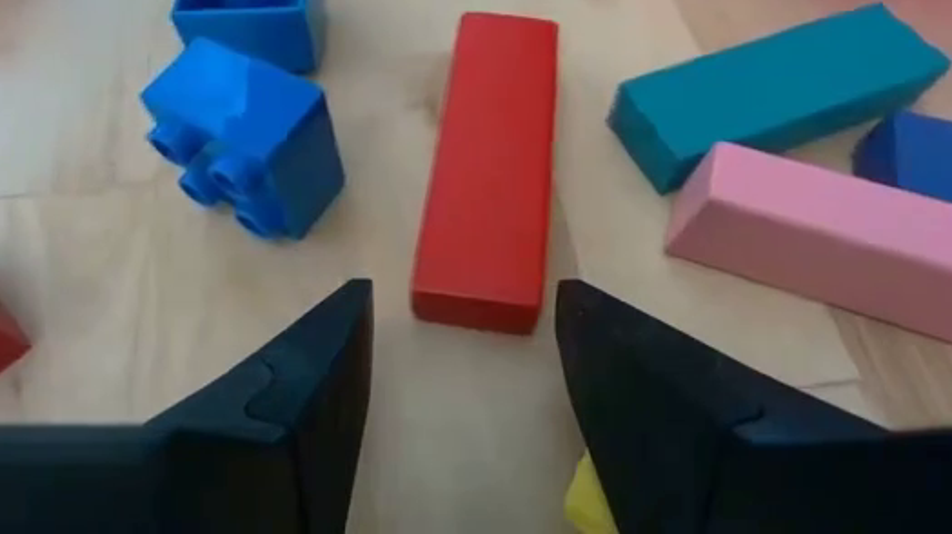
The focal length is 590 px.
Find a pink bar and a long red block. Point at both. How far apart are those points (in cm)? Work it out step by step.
Pink bar: at (865, 246), depth ≈ 10.1 cm
Long red block: at (478, 280), depth ≈ 10.9 cm
Difference across the image ≈ 6.7 cm
Depth difference = 10.9 − 10.1 = 0.8 cm
Total distance = √(difference across the image² + depth difference²) = √(6.7² + 0.8²) = 6.7 cm
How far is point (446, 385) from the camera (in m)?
0.113
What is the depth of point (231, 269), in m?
0.127
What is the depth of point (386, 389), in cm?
11.4
